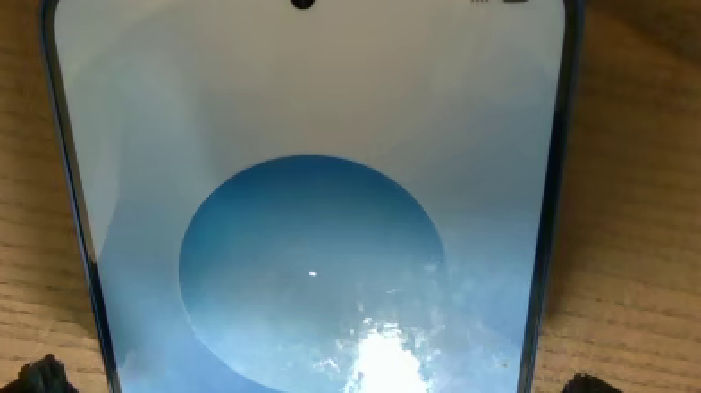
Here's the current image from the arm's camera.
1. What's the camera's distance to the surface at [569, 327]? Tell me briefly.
I'd say 110 millimetres.
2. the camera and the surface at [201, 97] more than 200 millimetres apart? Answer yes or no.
No
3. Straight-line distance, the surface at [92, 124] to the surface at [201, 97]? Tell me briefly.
Straight line: 17 millimetres.
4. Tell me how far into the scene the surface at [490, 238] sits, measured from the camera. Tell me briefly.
About 92 millimetres.
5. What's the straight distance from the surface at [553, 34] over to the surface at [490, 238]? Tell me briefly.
The distance is about 31 millimetres.
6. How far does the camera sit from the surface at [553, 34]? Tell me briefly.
The camera is 81 millimetres from the surface at [553, 34].
